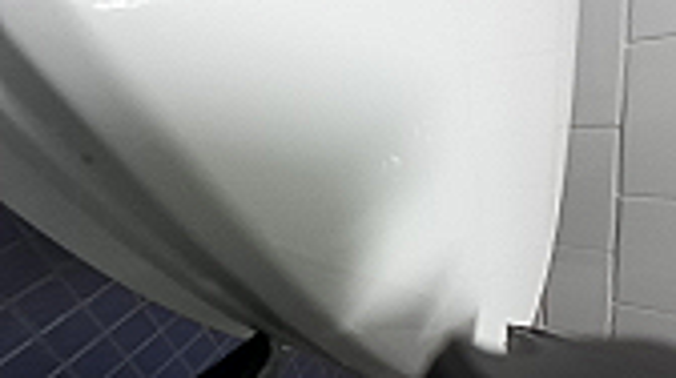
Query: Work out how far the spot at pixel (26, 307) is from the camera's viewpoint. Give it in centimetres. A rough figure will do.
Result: 41cm
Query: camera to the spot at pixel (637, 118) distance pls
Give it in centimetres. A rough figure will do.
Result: 33cm
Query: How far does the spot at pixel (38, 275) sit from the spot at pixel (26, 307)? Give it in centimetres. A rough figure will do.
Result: 4cm
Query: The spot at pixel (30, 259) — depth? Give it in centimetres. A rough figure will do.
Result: 40cm
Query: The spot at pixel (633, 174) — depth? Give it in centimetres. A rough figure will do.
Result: 35cm
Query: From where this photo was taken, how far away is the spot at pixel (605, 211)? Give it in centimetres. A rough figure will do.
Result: 38cm
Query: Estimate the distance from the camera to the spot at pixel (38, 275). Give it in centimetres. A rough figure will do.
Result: 41cm
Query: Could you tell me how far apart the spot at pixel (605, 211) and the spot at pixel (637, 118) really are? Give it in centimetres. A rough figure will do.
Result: 10cm
